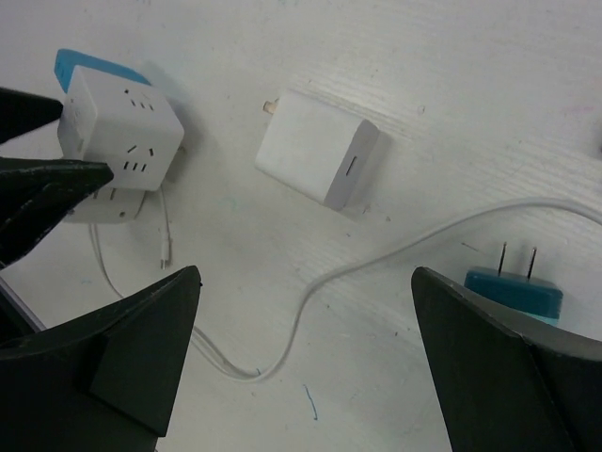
Which side of the plug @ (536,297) do I nudge, right or left, so it ends up closer to the middle of the image? -> right
Viewed from the camera, which direction does the plug move if it trades places with the white adapter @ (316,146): right or left? -> left
